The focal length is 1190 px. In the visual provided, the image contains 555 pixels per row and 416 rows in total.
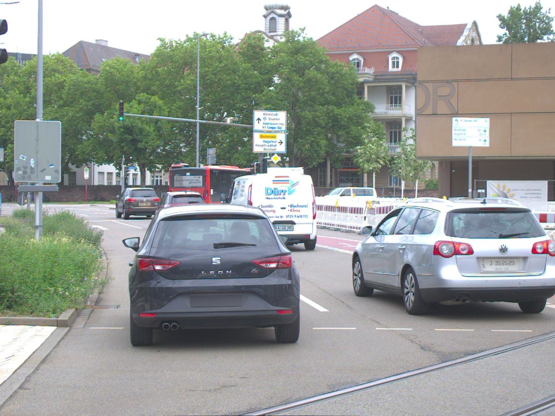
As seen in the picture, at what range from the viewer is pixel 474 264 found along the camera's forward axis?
46.1 ft

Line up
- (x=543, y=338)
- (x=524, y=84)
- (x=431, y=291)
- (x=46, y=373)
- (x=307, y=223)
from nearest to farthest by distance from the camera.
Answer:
(x=46, y=373), (x=543, y=338), (x=431, y=291), (x=307, y=223), (x=524, y=84)

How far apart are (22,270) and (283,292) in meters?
5.03

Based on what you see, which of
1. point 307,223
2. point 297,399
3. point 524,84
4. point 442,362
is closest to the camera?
point 297,399

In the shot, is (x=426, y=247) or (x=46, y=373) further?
(x=426, y=247)

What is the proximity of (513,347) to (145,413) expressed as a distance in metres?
5.11

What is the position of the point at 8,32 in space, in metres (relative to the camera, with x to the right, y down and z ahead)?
(-2.45, -1.59, 10.76)

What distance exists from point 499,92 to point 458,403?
41759 millimetres

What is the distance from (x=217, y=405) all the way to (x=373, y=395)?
1301 millimetres

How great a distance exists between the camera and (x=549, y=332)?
545 inches

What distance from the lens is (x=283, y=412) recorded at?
8.63 m

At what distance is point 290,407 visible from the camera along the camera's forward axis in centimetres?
888

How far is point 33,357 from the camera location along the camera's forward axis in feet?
38.0

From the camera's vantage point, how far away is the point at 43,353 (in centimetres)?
1192

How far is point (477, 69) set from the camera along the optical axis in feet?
163

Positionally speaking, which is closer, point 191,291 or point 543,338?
point 191,291

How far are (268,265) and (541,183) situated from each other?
3965cm

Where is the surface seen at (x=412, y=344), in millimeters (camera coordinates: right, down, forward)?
(1436, 1444, 12719)

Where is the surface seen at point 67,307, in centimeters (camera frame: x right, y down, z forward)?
(-263, 125, 1487)

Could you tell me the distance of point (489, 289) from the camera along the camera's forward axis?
552 inches

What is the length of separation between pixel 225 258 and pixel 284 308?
75 centimetres

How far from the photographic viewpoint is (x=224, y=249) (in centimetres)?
1106

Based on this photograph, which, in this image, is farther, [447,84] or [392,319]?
[447,84]
